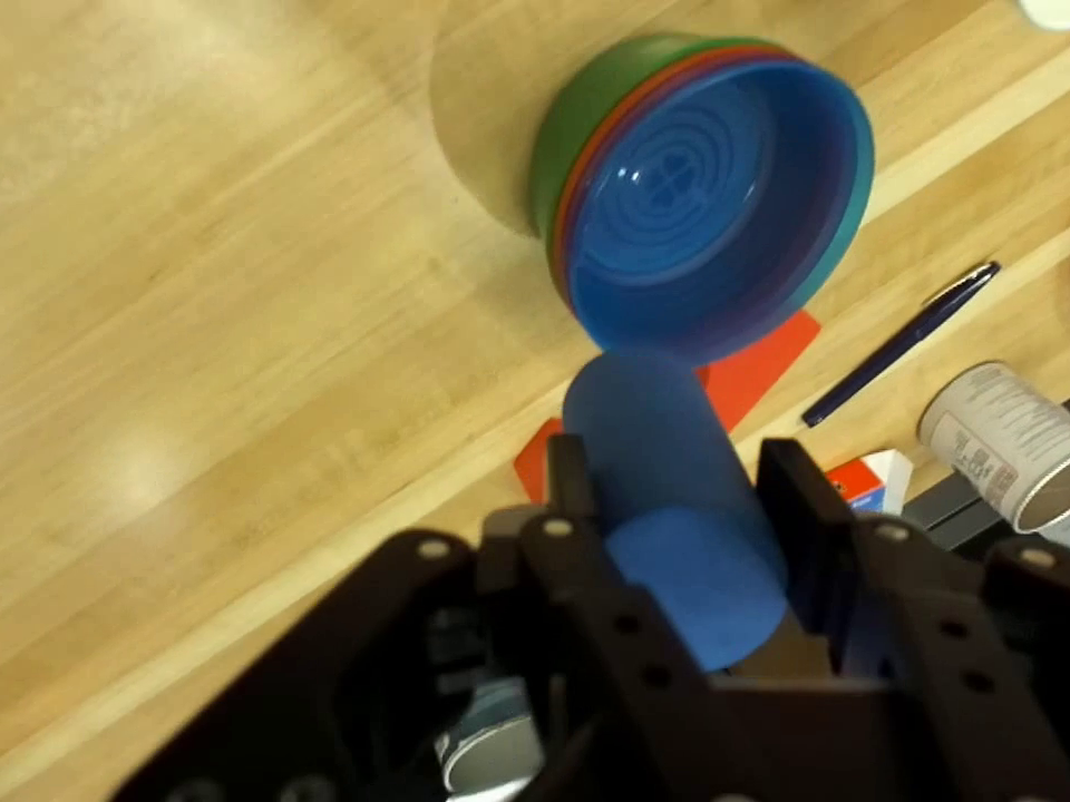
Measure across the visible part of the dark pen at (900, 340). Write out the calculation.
Real size ~ 14.2 cm
Opposite edges: (802, 423), (996, 262)
Apparent size = sqrt((996 - 802)**2 + (423 - 262)**2) = 252 px
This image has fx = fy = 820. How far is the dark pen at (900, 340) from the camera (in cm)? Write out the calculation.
Depth = focal length * real size / apparent size = 820 * 14.2 / 252 = 46.2 cm
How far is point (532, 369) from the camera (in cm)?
38.3
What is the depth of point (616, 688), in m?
0.08
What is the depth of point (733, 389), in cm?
39.1
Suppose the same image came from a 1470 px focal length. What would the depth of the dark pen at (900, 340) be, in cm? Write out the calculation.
Depth = focal length * real size / apparent size = 1470 * 14.2 / 252 = 82.8 cm
